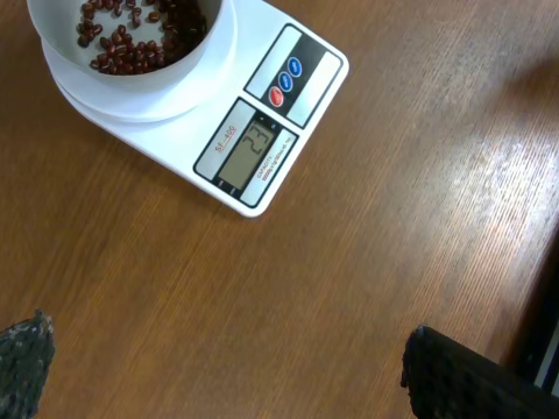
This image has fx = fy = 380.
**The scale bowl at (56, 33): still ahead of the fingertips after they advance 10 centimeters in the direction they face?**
yes

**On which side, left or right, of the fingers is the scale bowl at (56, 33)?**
left

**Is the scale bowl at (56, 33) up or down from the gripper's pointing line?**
up

